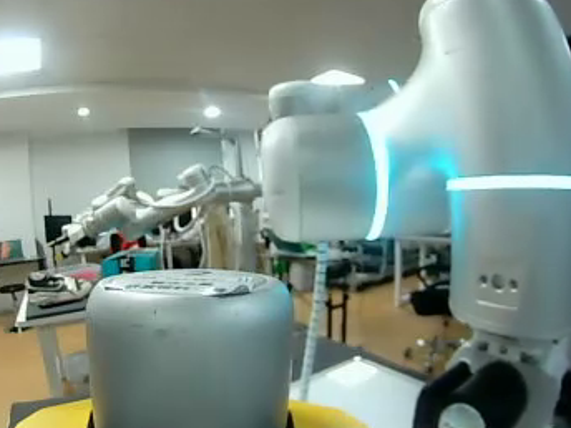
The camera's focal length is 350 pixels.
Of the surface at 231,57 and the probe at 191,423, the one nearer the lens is the probe at 191,423.
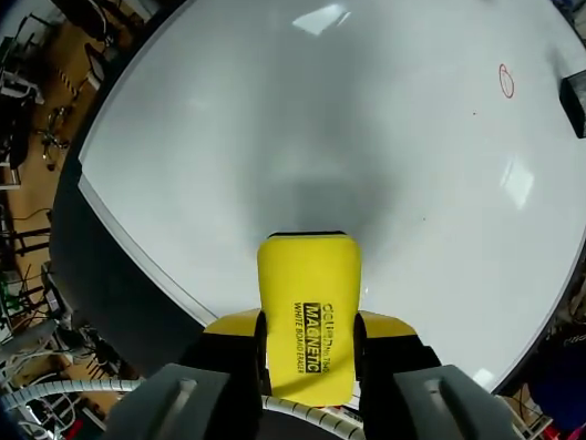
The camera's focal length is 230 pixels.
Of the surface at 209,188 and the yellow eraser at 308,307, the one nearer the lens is the yellow eraser at 308,307.
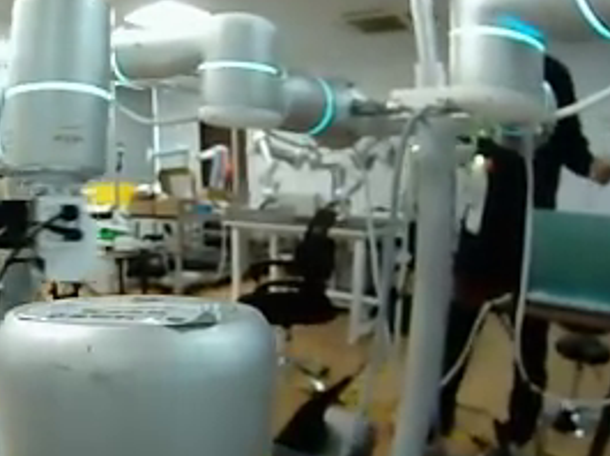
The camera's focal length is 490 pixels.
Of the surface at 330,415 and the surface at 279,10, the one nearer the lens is the surface at 330,415.
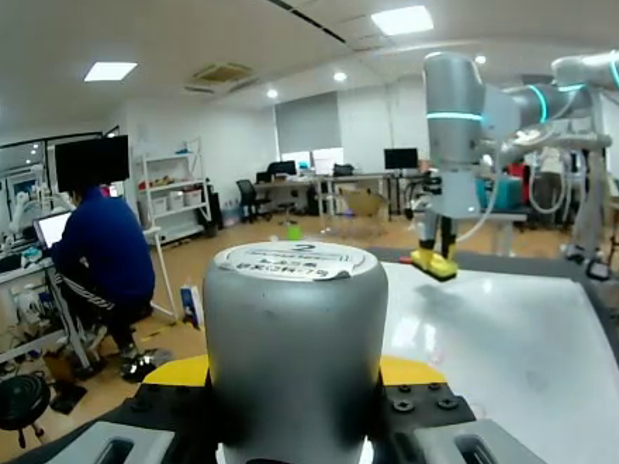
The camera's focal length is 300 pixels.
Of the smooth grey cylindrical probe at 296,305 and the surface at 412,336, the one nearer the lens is the smooth grey cylindrical probe at 296,305.
